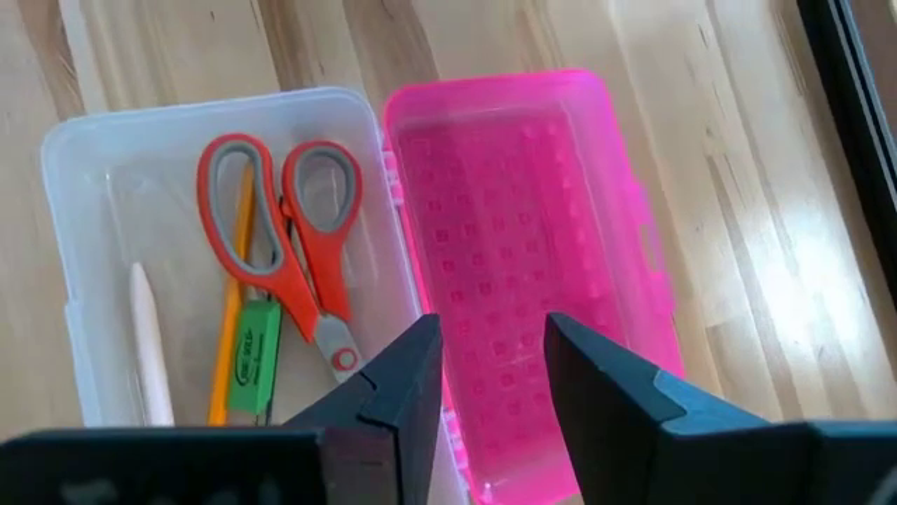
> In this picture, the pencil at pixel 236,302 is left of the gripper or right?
left
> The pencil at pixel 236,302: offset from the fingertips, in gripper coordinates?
left: 11.3 cm; down: 3.9 cm; forward: 9.4 cm
